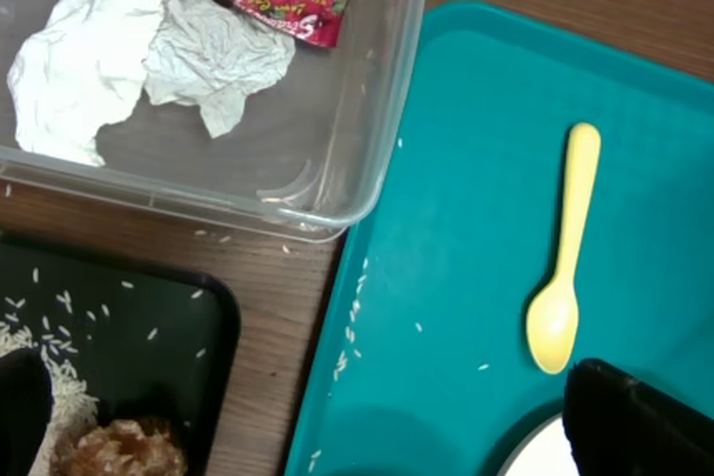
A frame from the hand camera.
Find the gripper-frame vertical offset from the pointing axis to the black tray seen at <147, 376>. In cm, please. For the arm to point straight at the black tray seen at <147, 376>, its up/down shift in gripper coordinates is 15.6 centimeters down.
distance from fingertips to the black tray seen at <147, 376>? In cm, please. About 23.7 centimeters from the black tray seen at <147, 376>.
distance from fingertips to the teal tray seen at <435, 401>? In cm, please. About 25.9 centimeters from the teal tray seen at <435, 401>.
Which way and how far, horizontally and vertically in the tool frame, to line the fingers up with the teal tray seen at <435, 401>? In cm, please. Aligning the claw with the teal tray seen at <435, 401> in the gripper's frame takes 7.6 centimeters right and 18.6 centimeters down.
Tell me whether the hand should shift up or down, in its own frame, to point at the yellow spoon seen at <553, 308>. To aim directly at the yellow spoon seen at <553, 308>, the end effector must shift, in its own frame, down.
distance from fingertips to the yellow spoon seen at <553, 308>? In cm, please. About 28.2 centimeters from the yellow spoon seen at <553, 308>.
